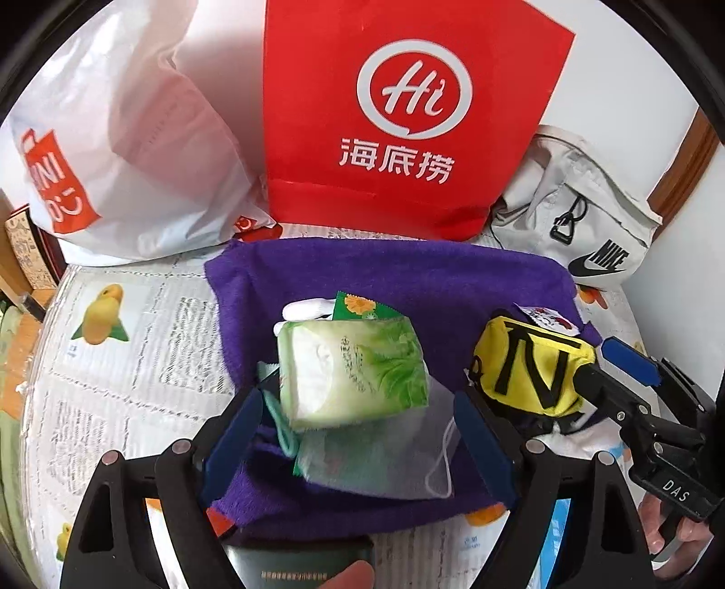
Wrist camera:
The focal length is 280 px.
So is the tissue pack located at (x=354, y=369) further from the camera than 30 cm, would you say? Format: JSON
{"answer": false}
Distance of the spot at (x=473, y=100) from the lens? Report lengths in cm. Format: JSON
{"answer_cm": 15.0}
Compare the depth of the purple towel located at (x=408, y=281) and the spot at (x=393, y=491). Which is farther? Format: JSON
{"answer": "purple towel located at (x=408, y=281)"}
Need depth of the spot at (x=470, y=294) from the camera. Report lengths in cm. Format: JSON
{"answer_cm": 25.6}
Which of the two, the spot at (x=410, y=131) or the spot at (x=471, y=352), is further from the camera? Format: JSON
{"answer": "spot at (x=471, y=352)"}
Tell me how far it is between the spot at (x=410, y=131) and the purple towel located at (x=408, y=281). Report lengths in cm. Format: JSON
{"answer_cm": 13.1}
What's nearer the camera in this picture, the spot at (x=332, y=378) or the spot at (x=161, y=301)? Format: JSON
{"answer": "spot at (x=332, y=378)"}
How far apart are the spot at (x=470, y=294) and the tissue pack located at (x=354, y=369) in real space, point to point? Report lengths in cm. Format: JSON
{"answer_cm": 17.2}
